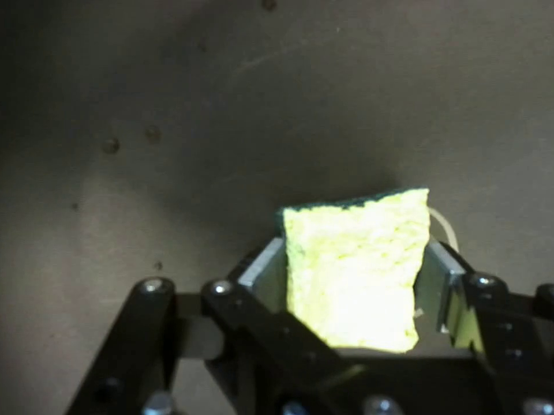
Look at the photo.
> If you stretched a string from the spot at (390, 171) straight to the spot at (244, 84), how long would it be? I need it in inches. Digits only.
2.5
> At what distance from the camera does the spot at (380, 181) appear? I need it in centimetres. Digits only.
16.0
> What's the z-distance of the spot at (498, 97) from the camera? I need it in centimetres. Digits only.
15.6
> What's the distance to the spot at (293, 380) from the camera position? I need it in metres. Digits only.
0.077
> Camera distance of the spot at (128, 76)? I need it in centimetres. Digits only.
13.1
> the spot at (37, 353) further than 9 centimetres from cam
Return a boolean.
true
